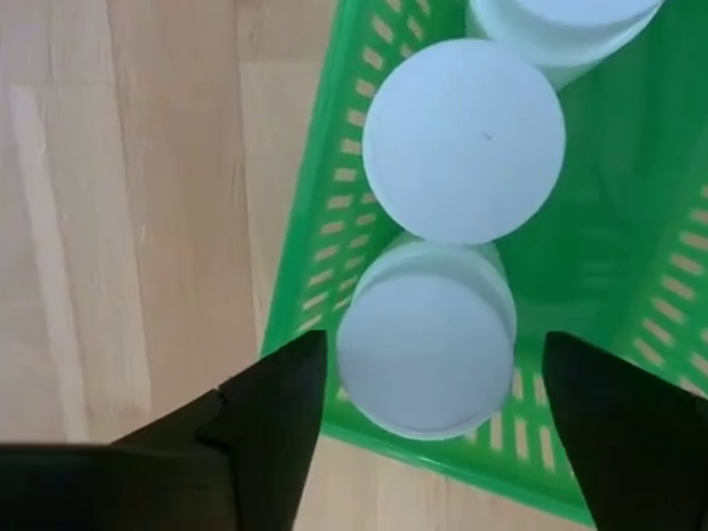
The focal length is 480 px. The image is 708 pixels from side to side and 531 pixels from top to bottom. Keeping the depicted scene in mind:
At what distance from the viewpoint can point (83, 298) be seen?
0.647 feet

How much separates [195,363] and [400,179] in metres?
0.139

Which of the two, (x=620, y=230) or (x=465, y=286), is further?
(x=620, y=230)

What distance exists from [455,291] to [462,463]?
5.6cm

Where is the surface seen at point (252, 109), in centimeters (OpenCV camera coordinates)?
(-3.4, -5.3, 16.5)

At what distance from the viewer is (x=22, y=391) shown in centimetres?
21.5

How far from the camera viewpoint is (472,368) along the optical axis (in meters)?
0.086

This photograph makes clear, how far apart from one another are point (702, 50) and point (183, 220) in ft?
0.573

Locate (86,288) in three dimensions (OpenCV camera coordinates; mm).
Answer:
(-107, 9, 196)

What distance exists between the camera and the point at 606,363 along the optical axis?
0.269ft

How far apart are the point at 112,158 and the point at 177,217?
0.033 metres

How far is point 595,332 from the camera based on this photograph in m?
0.151

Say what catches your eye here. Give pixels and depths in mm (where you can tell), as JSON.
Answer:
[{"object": "pill bottles", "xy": [462, 140], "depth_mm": 82}, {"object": "basket", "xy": [388, 221]}]

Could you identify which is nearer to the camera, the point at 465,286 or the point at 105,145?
the point at 465,286

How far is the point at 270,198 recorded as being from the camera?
0.558 feet

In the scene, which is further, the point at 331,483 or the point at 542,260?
the point at 331,483

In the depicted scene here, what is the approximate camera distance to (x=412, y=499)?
0.594 feet

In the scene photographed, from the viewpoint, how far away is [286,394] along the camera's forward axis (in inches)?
3.22
